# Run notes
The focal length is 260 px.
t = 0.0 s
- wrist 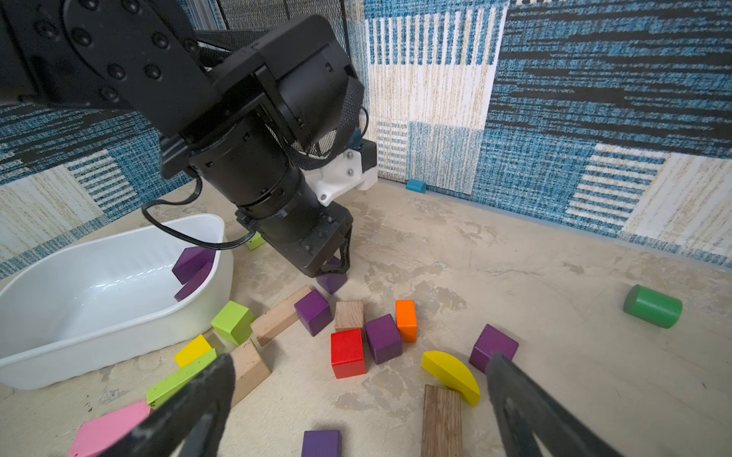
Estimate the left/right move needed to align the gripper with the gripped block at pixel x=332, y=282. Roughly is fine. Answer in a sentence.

I'd say 4 centimeters to the left.

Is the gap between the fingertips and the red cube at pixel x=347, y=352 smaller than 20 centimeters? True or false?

True

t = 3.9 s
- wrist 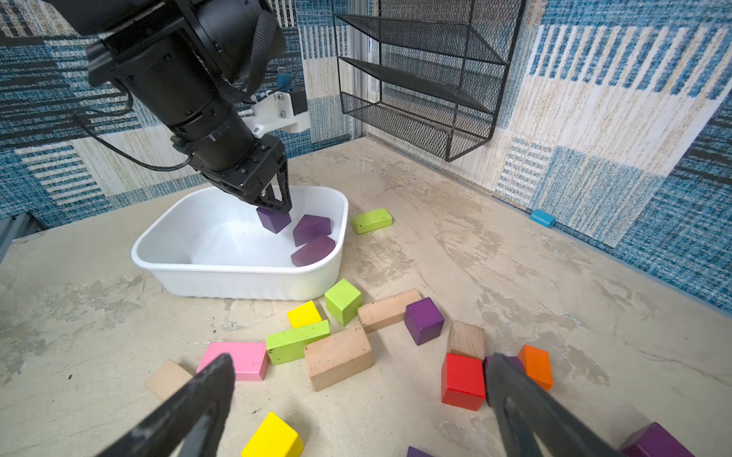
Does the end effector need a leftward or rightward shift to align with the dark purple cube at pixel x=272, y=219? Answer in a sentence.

That's left.

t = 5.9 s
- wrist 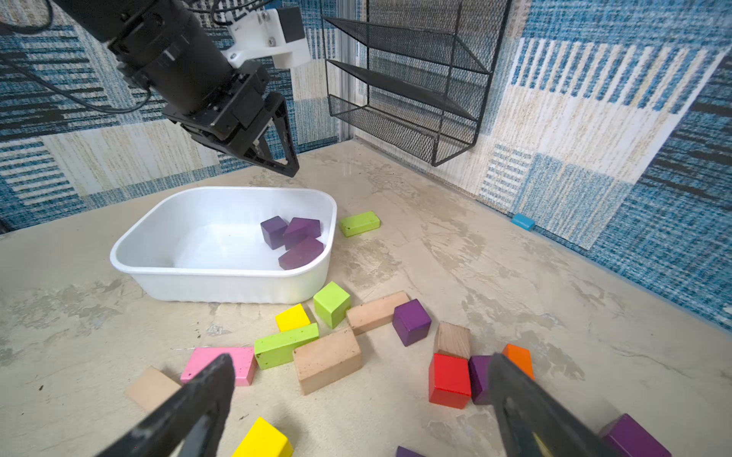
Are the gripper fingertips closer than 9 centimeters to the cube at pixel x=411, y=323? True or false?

False

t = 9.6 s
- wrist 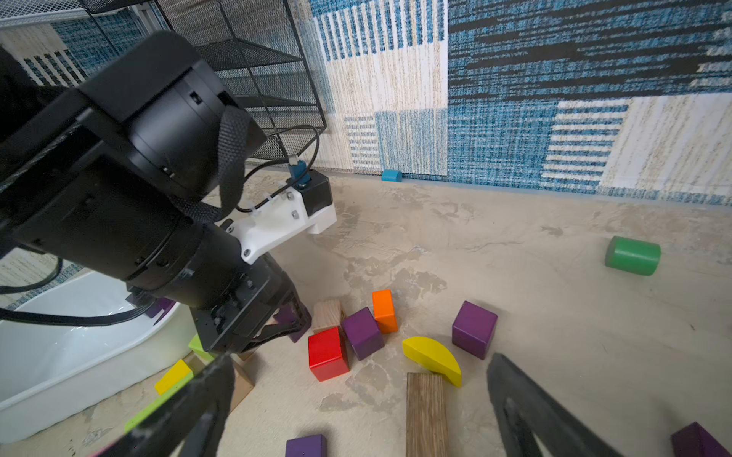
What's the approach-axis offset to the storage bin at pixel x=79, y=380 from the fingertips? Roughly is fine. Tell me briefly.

Looks like 9 centimeters.

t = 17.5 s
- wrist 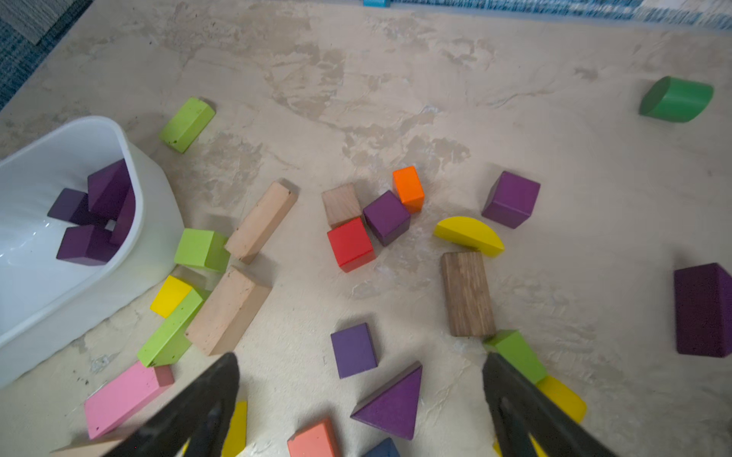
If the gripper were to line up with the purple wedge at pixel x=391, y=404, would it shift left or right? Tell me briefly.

Right, judging by the image.

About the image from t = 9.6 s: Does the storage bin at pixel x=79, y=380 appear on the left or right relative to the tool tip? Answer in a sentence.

For the storage bin at pixel x=79, y=380, it's left.

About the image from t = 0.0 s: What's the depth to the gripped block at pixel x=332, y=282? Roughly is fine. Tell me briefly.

Roughly 32 centimeters.

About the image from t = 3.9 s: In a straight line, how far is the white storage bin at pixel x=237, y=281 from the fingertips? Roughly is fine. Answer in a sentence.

The fingertips are 24 centimeters from the white storage bin at pixel x=237, y=281.

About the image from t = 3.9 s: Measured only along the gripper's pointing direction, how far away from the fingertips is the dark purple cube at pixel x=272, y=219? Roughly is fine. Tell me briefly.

Close to 25 centimeters.

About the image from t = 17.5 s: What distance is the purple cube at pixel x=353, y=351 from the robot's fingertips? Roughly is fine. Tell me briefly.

About 11 centimeters from the purple cube at pixel x=353, y=351.

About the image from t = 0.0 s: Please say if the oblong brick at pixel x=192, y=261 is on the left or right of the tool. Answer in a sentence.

Pretty sure it's left.

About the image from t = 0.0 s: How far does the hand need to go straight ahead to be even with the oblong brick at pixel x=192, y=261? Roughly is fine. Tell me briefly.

Around 23 centimeters forward.

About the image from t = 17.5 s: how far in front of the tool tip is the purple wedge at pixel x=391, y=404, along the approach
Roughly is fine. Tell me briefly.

4 centimeters.

